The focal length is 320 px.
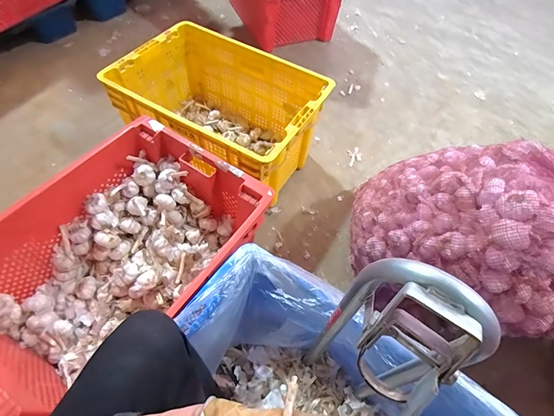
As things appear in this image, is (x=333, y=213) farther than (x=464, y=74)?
No

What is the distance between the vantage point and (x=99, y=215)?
2.583 feet

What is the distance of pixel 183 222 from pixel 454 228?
643mm

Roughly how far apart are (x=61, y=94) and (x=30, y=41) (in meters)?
0.43

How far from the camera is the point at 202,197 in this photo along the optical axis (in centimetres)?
84.7

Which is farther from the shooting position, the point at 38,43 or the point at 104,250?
the point at 38,43

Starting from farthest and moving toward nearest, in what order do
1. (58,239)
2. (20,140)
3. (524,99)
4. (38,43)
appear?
(524,99) > (38,43) > (20,140) > (58,239)

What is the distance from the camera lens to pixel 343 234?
3.466 ft

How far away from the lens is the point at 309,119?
36.20 inches

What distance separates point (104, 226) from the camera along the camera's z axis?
79.9 cm

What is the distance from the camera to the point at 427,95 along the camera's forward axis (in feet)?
5.06

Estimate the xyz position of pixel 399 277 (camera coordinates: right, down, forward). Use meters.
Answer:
(0.112, 0.063, 0.292)

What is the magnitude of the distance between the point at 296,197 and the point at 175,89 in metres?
0.60

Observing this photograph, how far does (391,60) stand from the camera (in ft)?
5.66

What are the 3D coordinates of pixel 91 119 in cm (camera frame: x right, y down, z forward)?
(-72.1, -34.2, 124.8)

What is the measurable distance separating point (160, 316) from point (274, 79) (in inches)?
37.25

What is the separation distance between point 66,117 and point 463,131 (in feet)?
5.66

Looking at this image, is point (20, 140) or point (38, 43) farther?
point (38, 43)

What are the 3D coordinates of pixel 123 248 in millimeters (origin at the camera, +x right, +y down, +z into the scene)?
(-396, 104, 832)

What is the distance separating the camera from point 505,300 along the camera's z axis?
0.54 meters

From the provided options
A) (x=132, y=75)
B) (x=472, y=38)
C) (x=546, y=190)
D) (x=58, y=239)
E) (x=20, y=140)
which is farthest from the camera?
(x=472, y=38)

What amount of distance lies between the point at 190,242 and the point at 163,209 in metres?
0.11

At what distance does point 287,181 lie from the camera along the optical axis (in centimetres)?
116.5
